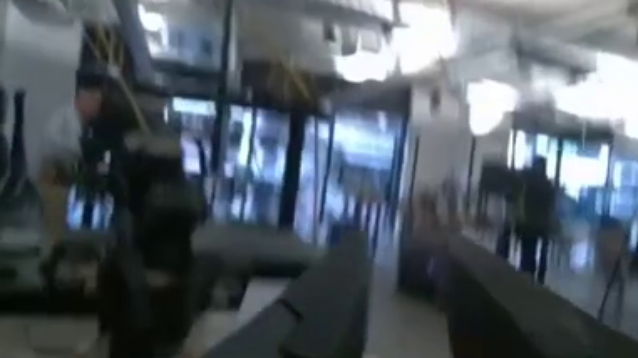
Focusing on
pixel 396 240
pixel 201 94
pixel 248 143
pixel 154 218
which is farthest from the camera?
pixel 396 240

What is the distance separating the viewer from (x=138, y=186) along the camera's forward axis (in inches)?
21.88

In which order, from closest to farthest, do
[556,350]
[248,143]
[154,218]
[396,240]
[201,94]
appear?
[556,350] < [154,218] < [248,143] < [201,94] < [396,240]

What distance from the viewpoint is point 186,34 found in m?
4.20

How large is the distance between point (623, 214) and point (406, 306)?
1.86m

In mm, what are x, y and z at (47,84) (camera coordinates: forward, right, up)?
(4003, -1914, 676)

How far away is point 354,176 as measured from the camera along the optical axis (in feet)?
14.95

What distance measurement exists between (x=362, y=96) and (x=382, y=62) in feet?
1.08

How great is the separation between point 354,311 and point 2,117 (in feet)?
14.46

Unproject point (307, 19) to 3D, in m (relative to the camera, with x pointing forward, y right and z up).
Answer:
(4.349, -0.088, 1.284)

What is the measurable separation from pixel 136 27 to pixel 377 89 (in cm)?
194.1

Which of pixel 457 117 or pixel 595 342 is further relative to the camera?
pixel 457 117

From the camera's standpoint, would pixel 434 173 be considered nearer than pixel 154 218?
No

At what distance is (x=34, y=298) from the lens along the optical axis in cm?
99.0

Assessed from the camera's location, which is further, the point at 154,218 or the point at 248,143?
the point at 248,143

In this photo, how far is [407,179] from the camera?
4.54 metres

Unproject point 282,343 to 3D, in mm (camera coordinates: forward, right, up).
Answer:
(63, -4, -19)

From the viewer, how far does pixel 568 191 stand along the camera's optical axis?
4.18m

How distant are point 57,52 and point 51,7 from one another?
0.33 metres

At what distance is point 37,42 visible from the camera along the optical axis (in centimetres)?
400.6

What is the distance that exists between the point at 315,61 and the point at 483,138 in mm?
1519

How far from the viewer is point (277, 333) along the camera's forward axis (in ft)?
0.22

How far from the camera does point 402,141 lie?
4583 millimetres
